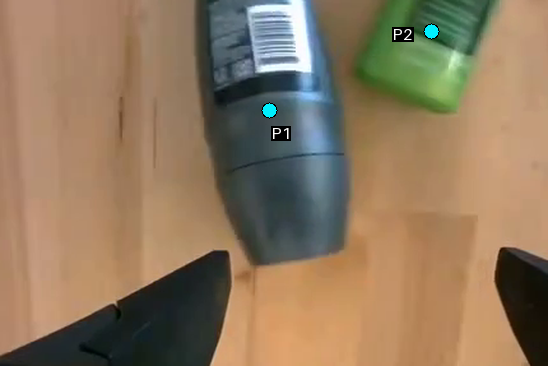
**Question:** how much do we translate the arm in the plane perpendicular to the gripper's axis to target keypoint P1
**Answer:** To aim the arm at keypoint P1, jog it 29 mm left and 39 mm up.

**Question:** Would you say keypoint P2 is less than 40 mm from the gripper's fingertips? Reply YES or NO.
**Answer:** NO

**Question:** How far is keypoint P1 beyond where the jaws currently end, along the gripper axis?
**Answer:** Along where the gripper points, the separation between its tips and keypoint P1 is 26 mm.

